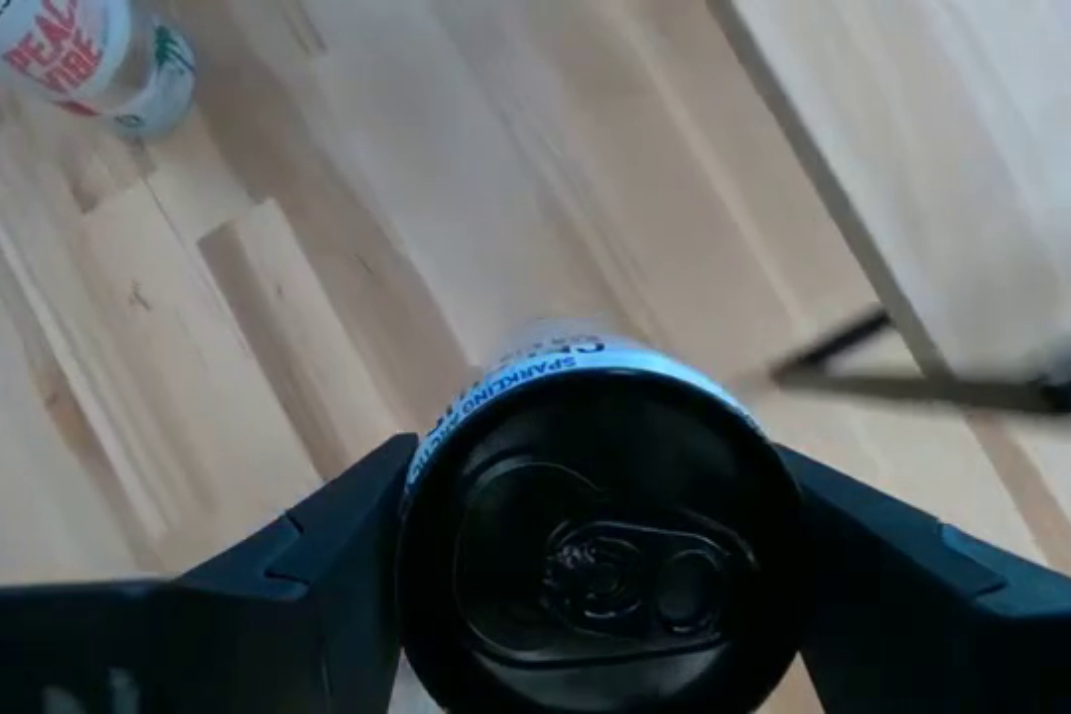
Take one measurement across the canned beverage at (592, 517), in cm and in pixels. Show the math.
Real span ≈ 4.9 cm
Opposite edges: (403, 517), (798, 517)
Span in the image = 798 - 403 = 395 px
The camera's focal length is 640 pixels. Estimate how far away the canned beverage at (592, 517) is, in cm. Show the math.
Distance = focal length × real span / span in the image = 640 × 4.9 / 395 = 7.9 cm
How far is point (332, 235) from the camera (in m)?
0.300
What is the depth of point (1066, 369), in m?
0.134
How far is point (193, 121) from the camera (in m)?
0.306
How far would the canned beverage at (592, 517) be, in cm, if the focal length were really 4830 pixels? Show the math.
Distance = focal length × real span / span in the image = 4830 × 4.9 / 395 = 59.9 cm
